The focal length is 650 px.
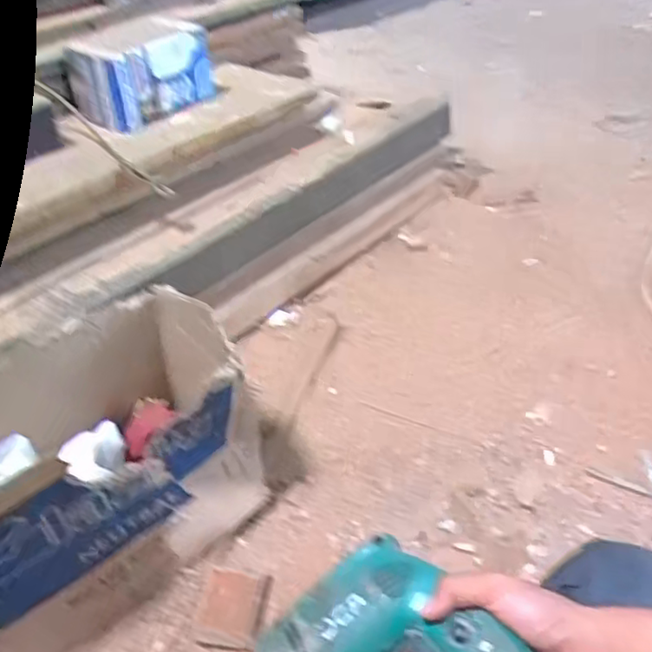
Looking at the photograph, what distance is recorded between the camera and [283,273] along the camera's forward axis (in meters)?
1.123

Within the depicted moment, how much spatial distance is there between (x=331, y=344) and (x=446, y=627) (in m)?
0.615

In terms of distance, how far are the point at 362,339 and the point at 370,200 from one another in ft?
1.143

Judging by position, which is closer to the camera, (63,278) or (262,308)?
(63,278)

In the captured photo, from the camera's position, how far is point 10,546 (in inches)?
21.91

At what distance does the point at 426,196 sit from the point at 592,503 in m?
0.768

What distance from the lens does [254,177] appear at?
3.816 ft

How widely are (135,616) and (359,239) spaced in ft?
2.596

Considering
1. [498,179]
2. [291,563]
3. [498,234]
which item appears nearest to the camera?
[291,563]

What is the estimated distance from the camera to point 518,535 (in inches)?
28.93

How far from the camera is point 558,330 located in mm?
1025

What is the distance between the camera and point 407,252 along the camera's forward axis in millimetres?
1225

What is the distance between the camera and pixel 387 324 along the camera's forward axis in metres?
1.072

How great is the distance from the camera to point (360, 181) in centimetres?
127.0

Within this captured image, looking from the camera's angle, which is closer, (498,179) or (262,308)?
(262,308)

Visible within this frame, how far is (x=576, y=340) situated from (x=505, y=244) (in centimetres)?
29.3

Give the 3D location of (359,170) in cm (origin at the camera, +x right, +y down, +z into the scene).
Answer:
(6.4, -29.8, 123.7)

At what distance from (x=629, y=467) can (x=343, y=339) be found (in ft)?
1.482

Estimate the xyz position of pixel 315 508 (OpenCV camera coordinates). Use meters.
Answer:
(-0.013, 0.219, 0.775)

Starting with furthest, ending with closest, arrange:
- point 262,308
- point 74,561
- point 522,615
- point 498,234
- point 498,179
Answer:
point 498,179
point 498,234
point 262,308
point 74,561
point 522,615

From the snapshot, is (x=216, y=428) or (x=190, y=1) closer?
(x=216, y=428)

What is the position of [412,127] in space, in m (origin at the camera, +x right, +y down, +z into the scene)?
(0.185, -0.424, 1.382)

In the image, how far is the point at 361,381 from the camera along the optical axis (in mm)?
956
